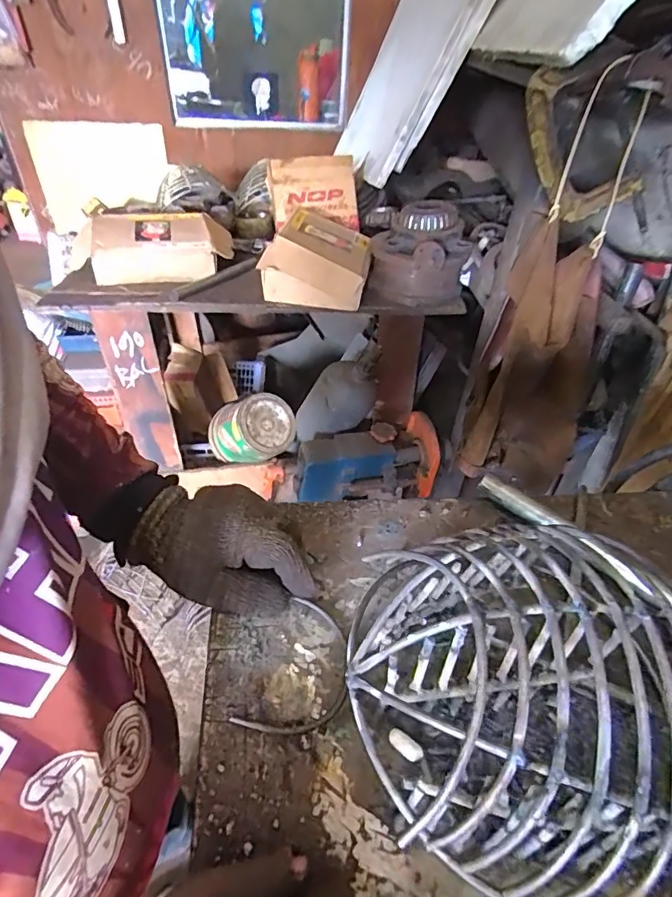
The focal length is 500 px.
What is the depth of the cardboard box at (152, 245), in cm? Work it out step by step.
Opposite edges: (72, 252), (233, 244)
Real size: about 38.5 cm
Apparent size = sqrt((233 - 72)^2 + (252 - 244)^2) = 161 px
Depth = focal length * real size / apparent size = 500 * 38.5 / 161 = 119.6 cm
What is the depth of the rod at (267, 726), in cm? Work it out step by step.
Opposite edges: (322, 607), (255, 731)
Real size: about 10.5 cm
Apparent size = sqrt((322 - 255)^2 + (731 - 607)^2) = 141 px
Depth = focal length * real size / apparent size = 500 * 10.5 / 141 = 37.2 cm
